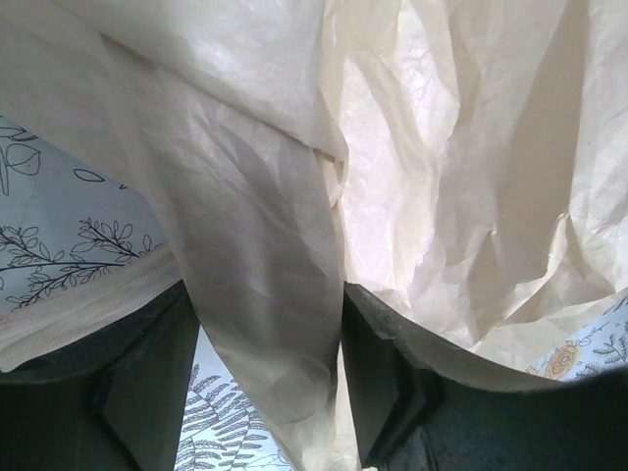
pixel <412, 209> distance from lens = 185 mm
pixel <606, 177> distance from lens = 231 mm
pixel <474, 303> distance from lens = 224 mm
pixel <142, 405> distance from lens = 82 mm
